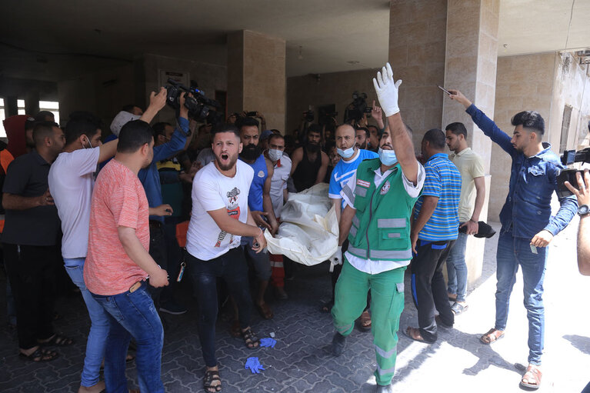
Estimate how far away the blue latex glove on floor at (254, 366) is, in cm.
316.0
